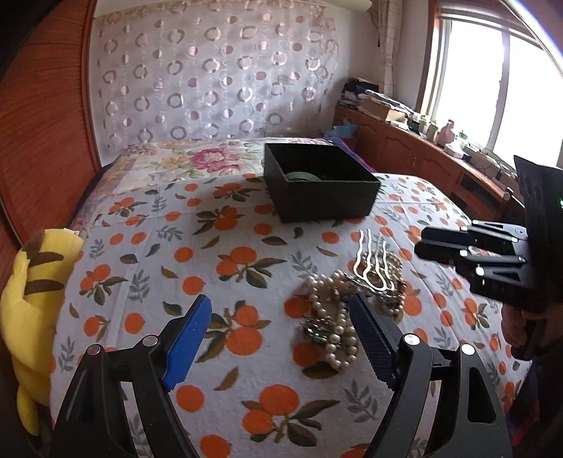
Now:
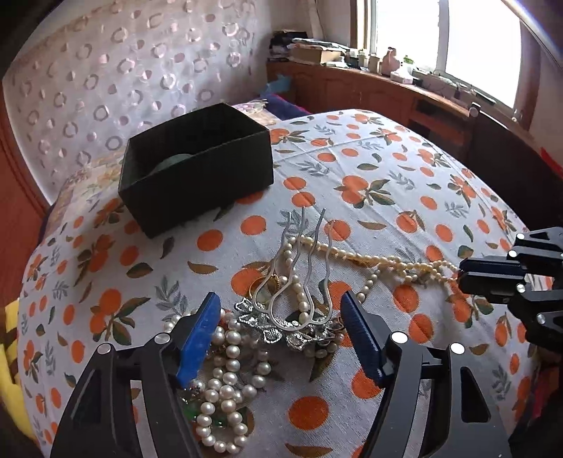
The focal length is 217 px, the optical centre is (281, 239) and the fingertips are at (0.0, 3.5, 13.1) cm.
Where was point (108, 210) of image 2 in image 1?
[229, 190]
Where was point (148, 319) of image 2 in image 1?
[284, 274]
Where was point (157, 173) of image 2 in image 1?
[306, 181]
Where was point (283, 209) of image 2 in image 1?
[375, 233]
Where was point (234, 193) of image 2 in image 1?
[346, 214]
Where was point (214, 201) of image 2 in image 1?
[332, 215]
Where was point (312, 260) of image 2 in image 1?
[392, 265]
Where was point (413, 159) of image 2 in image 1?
[452, 225]
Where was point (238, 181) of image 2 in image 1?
[353, 208]
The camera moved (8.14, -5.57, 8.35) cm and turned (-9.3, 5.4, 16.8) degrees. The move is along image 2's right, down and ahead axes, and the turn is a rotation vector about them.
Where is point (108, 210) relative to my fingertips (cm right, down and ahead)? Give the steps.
Match in image 1: (229, 190)
Lens distortion: too large to triangulate
Depth ~ 19.8 cm
Right of the camera ~ -20.7 cm
Down from the camera ~ -3.5 cm
From the fingertips = (right, down, depth) - fingertips = (-20.7, -3.5, 19.8) - (0.0, 3.5, 13.1) = (-20.7, -7.0, 6.7) cm
Would closing now pinch that exact spot? no
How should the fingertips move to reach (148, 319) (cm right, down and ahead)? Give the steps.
Match in image 1: (284, 274)
Lens distortion: too large to triangulate
Depth ~ 12.3 cm
Right of the camera ~ -9.2 cm
Down from the camera ~ 5.6 cm
From the fingertips = (right, down, depth) - fingertips = (-9.2, 5.6, 12.3) - (0.0, 3.5, 13.1) = (-9.2, 2.1, -0.8) cm
Would closing now pinch that exact spot? no
